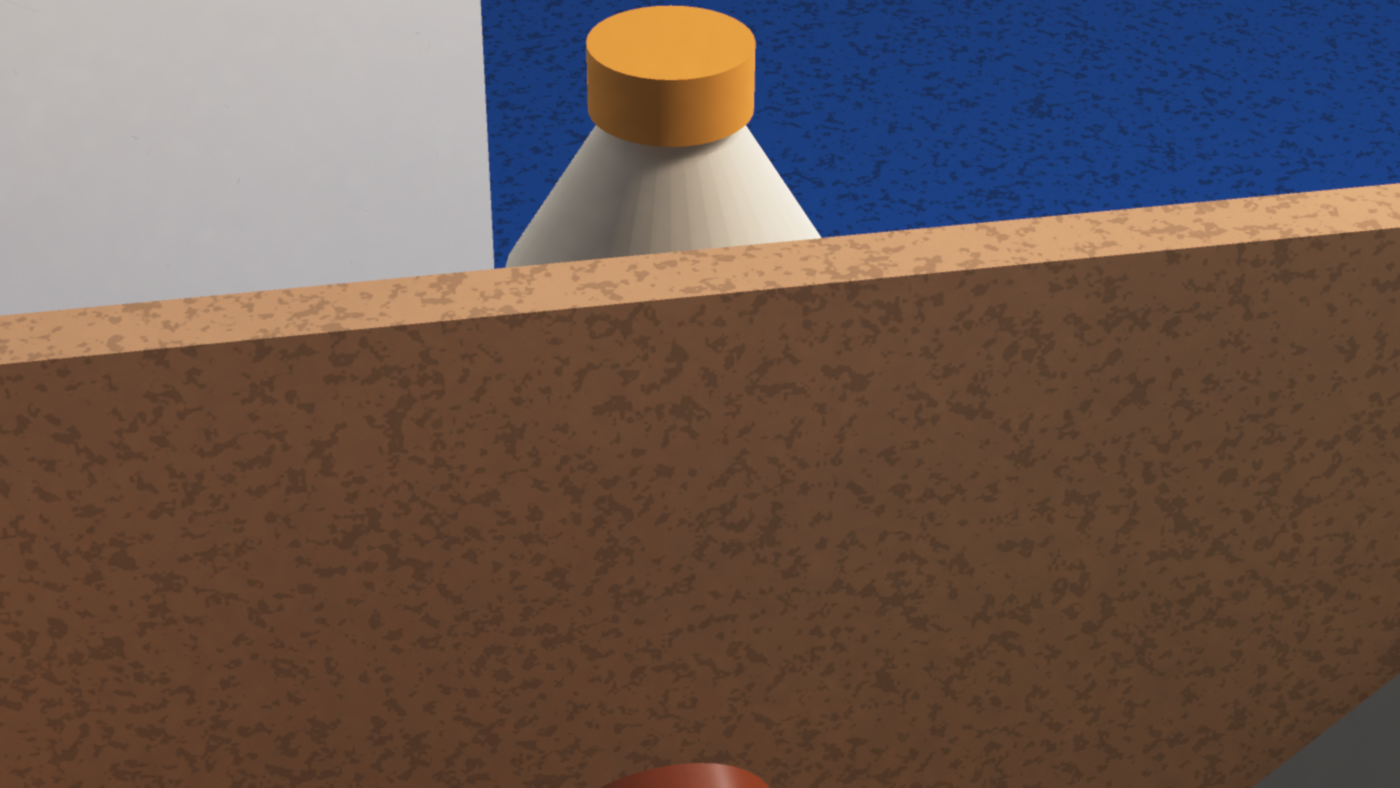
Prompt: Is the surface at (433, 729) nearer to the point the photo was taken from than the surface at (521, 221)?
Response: Yes

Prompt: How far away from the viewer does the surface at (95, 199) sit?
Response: Maybe 61.2 cm.

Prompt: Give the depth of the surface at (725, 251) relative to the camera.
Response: Roughly 31.4 cm.

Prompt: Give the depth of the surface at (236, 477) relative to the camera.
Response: Approximately 30.6 cm.

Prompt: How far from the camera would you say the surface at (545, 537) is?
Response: I'd estimate 32.2 cm.

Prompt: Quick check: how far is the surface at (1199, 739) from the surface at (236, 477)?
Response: Looks like 16.6 cm.

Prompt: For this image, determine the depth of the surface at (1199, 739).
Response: The surface at (1199, 739) sits about 37.2 cm away.

